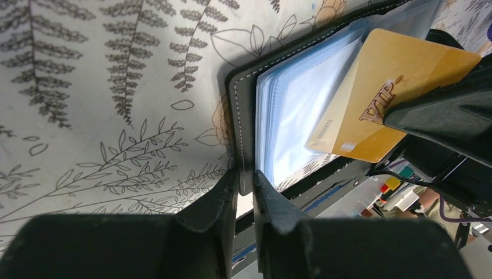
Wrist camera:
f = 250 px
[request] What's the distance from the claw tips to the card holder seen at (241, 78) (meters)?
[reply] 0.066
